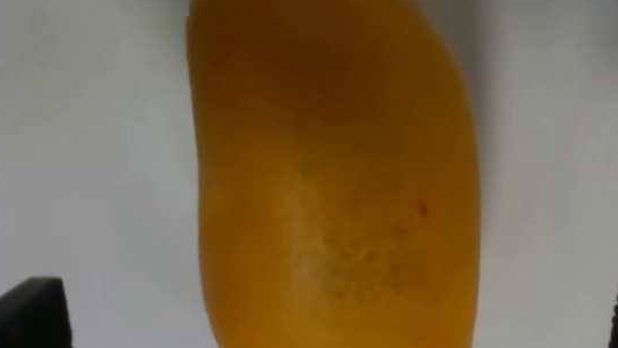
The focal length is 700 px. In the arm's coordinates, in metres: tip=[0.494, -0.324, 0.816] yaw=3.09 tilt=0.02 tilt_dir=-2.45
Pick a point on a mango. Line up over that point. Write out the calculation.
Mango: at (335, 180)
Where the gripper would land: (350, 300)
Offset right in the image ≈ -0.003 m
Offset up in the image ≈ 0.023 m
Image right, in the arm's axes = (cos(yaw), sin(yaw)) = (cos(3.09), sin(3.09)) = (-0.999, 0.052)
Image up, in the arm's axes = (-sin(yaw), cos(yaw)) = (-0.052, -0.999)
Move = offset right · image right + offset up · image up = -0.003 · (-0.999, 0.052) + 0.023 · (-0.052, -0.999) = (0.002, -0.023) m
Goal = tip + move = (0.494, -0.324) + (0.002, -0.023) = (0.496, -0.347) m
Distance to move = √(0.002² + (-0.023)²) = 0.023 m
Lined up already (within 0.02 m)? 0.023 ≥ 0.02, so no
